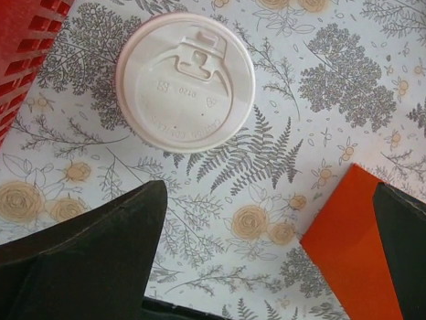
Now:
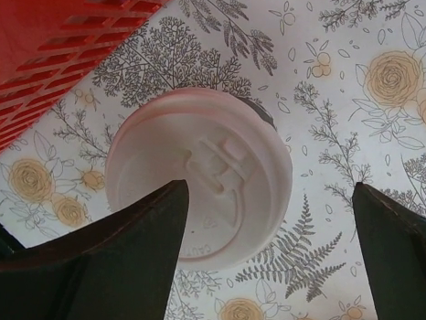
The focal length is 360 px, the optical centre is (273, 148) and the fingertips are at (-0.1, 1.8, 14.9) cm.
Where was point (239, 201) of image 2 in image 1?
[225, 75]
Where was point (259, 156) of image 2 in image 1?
[225, 36]
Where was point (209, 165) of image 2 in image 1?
[194, 60]
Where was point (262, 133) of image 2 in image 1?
[219, 24]
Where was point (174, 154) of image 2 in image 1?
[166, 63]
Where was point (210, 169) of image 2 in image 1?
[195, 64]
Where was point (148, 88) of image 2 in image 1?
[92, 70]
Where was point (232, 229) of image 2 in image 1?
[228, 98]
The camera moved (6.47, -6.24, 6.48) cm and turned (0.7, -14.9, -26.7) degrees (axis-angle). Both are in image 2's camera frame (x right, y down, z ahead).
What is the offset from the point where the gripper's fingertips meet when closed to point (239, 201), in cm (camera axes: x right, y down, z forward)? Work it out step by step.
In image 1: (225, 75)
Lens distortion: small
Corrected for the turn = (225, 75) rotated by (-0.7, 14.9, 26.7) degrees = (353, 86)
Shift in y = 86 − 201 = -115 px
Pixels from centre = 86 − 148 = -62 px
Depth = (focal length × move down − pixels from centre × move ahead) / shift = (360 × (-6.24) − (-62) × 6.48) / (-115) = (-2246.4 − (-401.76)) / (-115) = -1844.64 / (-115) = 16.0 cm
Right of the camera = (x − centre x) × depth / focal length = (239 − 273) × 16.0 / 360 = -1.5 cm
Down from the camera = (y − centre y) × depth / focal length = (201 − 148) × 16.0 / 360 = 2.4 cm
From the fingertips = (right, down, depth) − fingertips = (-1.5, 2.4, 16.0) − (-0.1, 1.8, 14.9) = (-1.4, 0.6, 1.1) cm
Would closing now pinch that exact spot? maybe
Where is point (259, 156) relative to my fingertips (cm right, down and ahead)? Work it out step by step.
In image 1: (225, 36)
Lens distortion: small
Corrected for the turn = (225, 36) rotated by (-0.7, 14.9, 26.7) degrees = (371, 51)
Shift in x = 371 − 259 = 112 px
Pixels from centre = 371 − 273 = 98 px
Depth = (focal length × move right − pixels from centre × move ahead) / shift = (360 × 6.47 − 98 × 6.48) / 112 = (2329.2 − 635.04) / 112 = 1694.16 / 112 = 15.1 cm
Right of the camera = (x − centre x) × depth / focal length = (259 − 273) × 15.1 / 360 = -0.6 cm
Down from the camera = (y − centre y) × depth / focal length = (156 − 148) × 15.1 / 360 = 0.3 cm
From the fingertips = (right, down, depth) − fingertips = (-0.6, 0.3, 15.1) − (-0.1, 1.8, 14.9) = (-0.5, -1.5, 0.2) cm
Would closing now pinch that exact spot? maybe
